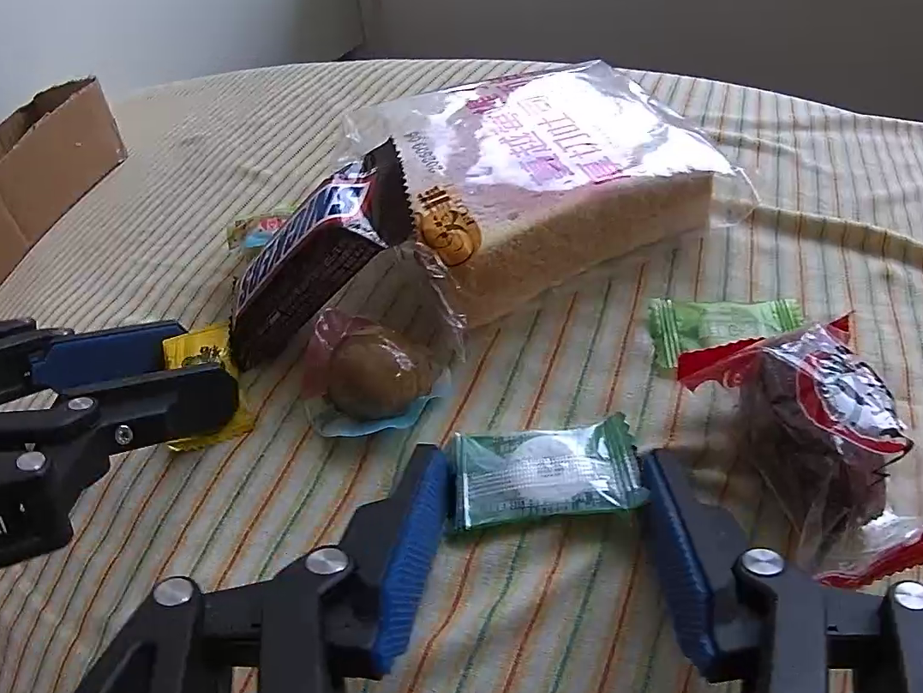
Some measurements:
the green wrapped candy located at (542, 482) tip-to-tip length	1.7 in
camera range to the light green candy located at (721, 321)	5.8 in
closer: the red-wrapped dark cake or the green wrapped candy located at (542, 482)	the red-wrapped dark cake
